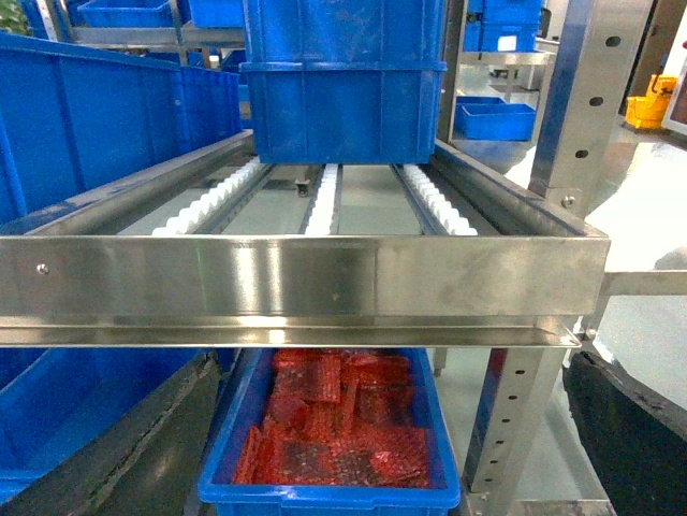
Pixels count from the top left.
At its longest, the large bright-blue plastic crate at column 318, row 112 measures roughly 32.5 centimeters.
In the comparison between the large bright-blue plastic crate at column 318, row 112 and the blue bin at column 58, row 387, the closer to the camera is the large bright-blue plastic crate.
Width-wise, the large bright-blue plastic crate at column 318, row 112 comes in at 16.4 centimeters.
